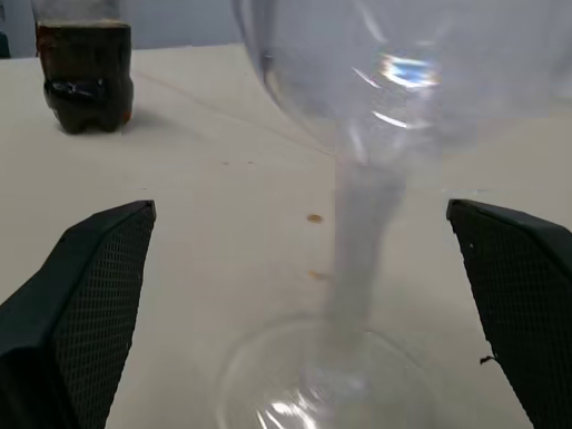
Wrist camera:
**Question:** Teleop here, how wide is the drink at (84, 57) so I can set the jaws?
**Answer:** 58 millimeters.

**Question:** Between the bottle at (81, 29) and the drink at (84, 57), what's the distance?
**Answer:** 19 millimeters.

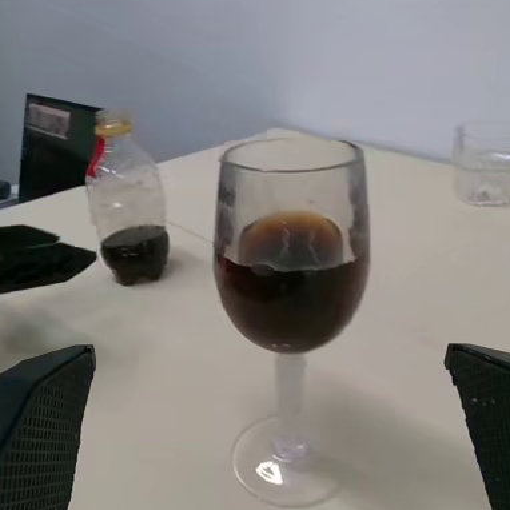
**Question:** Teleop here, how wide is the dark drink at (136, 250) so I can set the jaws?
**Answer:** 60 millimeters.

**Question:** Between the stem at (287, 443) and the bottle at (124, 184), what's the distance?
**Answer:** 265 millimeters.

